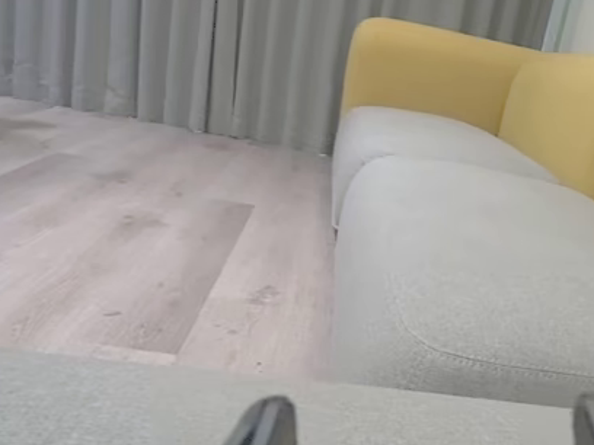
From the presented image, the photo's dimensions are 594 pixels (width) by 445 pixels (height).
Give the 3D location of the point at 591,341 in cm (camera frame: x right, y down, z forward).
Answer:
(27.6, 10.7, 63.1)

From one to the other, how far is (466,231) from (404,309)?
250 millimetres

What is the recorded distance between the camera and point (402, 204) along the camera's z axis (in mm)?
1102

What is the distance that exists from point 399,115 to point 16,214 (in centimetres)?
119.8

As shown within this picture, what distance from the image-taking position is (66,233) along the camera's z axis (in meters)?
1.856

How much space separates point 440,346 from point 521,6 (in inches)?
130.04

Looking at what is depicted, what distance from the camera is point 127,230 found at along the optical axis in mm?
1958

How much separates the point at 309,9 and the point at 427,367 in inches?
125.89

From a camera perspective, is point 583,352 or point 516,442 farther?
point 583,352

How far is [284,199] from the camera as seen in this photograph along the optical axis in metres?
2.587

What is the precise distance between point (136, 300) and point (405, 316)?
0.926 metres

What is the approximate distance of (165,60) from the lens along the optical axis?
3690 millimetres

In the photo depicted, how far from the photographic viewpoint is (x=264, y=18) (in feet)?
11.910

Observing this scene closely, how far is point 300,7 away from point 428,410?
3.389m

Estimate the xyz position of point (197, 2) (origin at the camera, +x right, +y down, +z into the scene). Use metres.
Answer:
(-0.433, -0.990, 3.635)

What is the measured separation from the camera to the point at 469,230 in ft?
3.036

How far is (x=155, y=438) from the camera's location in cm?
34.0

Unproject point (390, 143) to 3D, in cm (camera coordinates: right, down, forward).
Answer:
(23.9, -19.8, 185.4)

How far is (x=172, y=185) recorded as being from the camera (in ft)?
8.311
